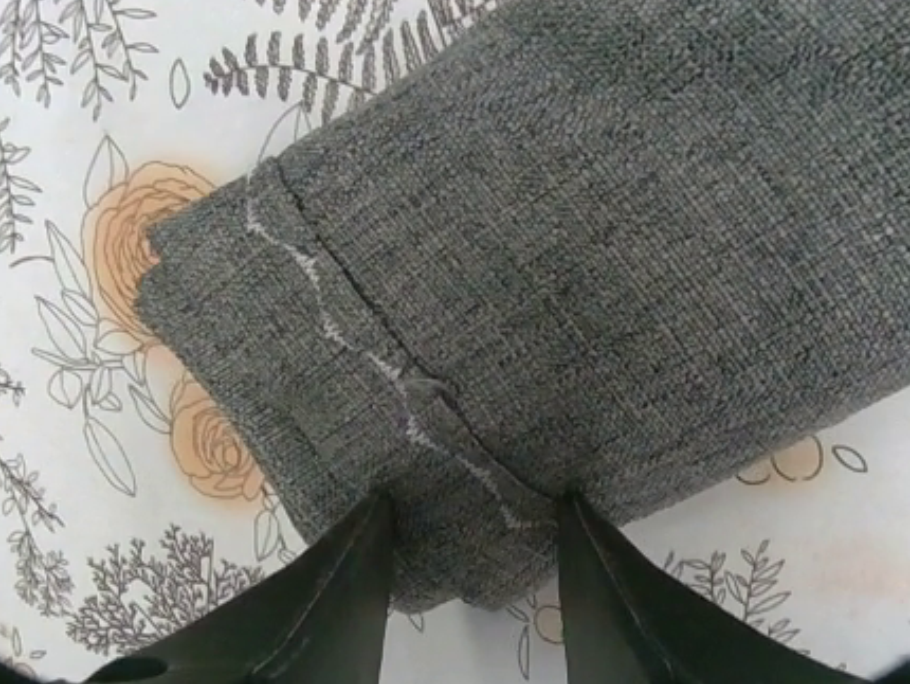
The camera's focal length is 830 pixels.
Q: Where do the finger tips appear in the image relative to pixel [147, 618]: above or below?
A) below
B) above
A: B
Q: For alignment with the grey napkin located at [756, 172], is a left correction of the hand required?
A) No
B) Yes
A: A
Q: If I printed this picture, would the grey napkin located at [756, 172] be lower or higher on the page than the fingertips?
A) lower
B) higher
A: B
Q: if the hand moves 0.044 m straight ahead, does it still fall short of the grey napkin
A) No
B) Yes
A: A
